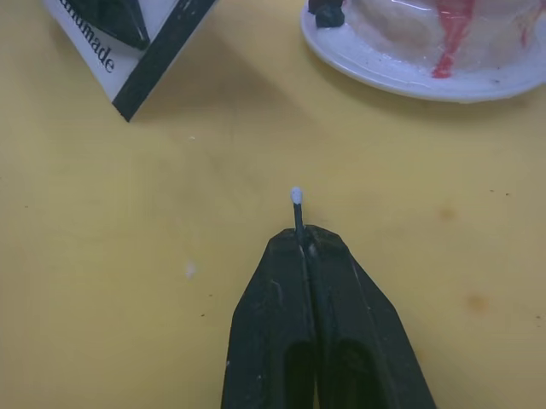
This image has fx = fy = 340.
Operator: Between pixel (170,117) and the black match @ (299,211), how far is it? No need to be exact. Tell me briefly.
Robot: About 7 cm, straight-line.
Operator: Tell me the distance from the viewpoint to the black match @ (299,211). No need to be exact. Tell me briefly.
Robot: 11 cm.
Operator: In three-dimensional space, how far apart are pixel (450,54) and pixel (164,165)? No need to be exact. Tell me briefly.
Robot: Close to 12 cm.
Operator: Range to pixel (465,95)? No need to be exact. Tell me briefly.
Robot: Pixel (465,95) sits about 13 cm away.
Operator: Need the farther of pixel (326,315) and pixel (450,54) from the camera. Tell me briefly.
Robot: It's pixel (450,54).
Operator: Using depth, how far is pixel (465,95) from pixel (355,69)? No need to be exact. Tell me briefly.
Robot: roughly 4 cm
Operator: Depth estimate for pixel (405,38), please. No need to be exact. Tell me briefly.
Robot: That's 14 cm.
